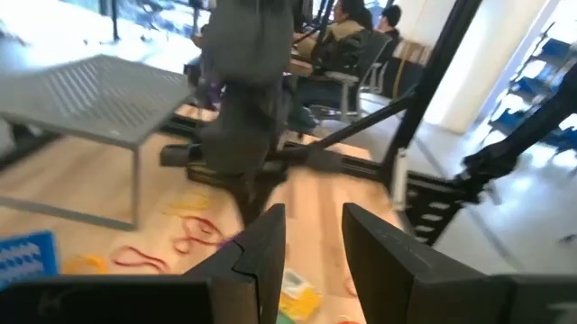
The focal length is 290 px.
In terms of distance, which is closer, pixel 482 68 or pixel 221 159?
pixel 221 159

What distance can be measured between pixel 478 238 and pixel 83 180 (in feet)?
8.171

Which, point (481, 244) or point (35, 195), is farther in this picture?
point (481, 244)

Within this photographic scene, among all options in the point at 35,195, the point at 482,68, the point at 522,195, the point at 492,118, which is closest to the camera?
the point at 35,195

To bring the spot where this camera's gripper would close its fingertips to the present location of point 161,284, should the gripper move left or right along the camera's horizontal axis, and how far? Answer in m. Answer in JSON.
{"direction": "left", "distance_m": 0.025}

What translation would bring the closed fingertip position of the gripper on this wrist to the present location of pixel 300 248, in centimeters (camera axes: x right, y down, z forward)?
(0.7, 12.2, 38.0)

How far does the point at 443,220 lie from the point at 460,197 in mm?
77

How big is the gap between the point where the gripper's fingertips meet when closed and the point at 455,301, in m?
0.066

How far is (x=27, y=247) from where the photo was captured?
0.324 m

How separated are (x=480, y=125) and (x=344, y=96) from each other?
3.085 m

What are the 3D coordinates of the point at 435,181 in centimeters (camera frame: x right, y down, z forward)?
(40.2, 4.6, 80.2)

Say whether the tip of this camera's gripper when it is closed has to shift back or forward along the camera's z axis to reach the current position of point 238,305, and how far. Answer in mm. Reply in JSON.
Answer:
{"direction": "back", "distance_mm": 65}

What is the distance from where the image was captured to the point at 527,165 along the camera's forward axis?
3.887 m

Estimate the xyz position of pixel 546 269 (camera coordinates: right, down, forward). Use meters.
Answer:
(1.805, 0.740, 2.034)

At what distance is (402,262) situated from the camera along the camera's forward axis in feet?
0.207

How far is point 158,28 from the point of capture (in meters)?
4.153

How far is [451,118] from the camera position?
13.124 feet

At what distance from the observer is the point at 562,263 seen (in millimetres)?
2139

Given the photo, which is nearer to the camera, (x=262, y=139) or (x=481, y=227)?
(x=262, y=139)

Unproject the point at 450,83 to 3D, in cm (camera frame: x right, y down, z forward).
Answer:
(208.3, -106.3, 377.5)

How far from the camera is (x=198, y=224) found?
47.9 centimetres

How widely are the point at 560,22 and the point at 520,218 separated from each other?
8.284 ft

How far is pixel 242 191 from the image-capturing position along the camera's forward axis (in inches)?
11.80

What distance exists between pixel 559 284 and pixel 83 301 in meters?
0.058

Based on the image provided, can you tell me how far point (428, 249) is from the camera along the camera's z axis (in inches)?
2.72

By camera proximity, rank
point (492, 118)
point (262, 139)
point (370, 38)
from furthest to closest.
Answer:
point (492, 118)
point (370, 38)
point (262, 139)

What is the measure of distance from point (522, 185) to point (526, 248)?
1.394m
